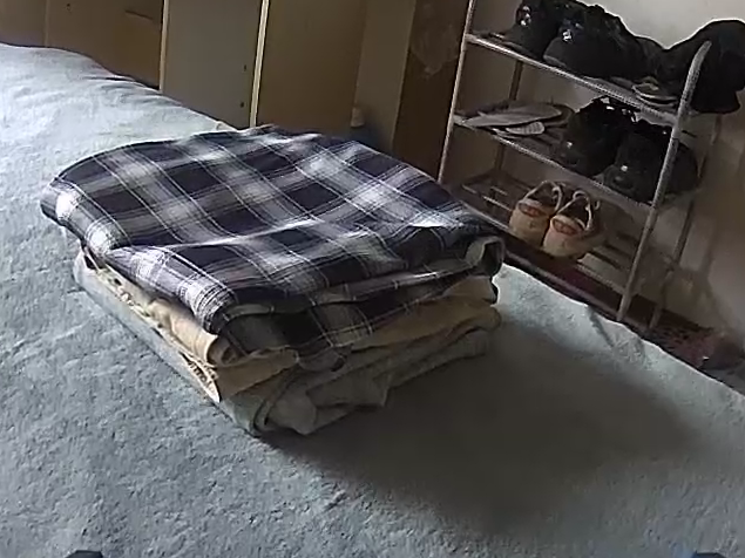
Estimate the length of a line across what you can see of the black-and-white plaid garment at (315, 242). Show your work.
Actual size ≈ 29.2 cm
Opposite edges: (70, 232), (502, 250)
Apparent size = √((502 − 70)² + (250 − 232)²) = 432 px
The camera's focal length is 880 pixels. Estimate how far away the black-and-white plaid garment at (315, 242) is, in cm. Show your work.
Depth = focal length × actual size ÷ apparent size = 880 × 29.2 ÷ 432 = 59.5 cm
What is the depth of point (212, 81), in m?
1.579
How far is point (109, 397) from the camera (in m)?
0.534
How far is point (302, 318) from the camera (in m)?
0.503
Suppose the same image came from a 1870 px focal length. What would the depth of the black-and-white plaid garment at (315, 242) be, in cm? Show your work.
Depth = focal length × actual size ÷ apparent size = 1870 × 29.2 ÷ 432 = 126.4 cm
